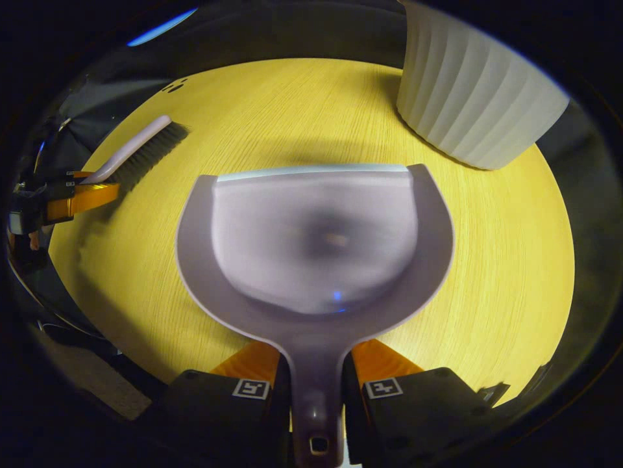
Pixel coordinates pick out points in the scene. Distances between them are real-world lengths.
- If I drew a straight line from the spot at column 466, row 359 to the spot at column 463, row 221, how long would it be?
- About 18.4 cm
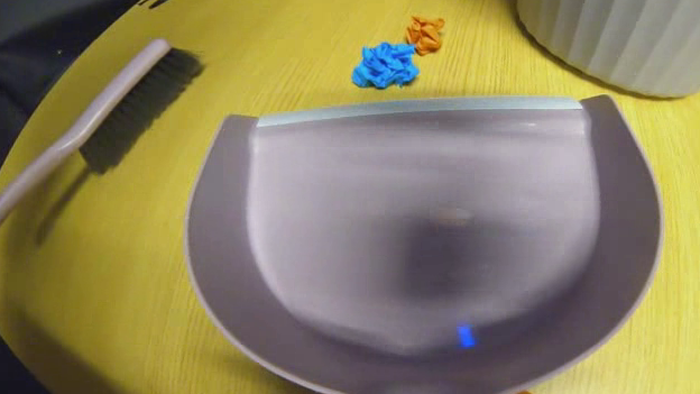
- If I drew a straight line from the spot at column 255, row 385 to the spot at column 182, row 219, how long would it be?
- About 13.3 cm
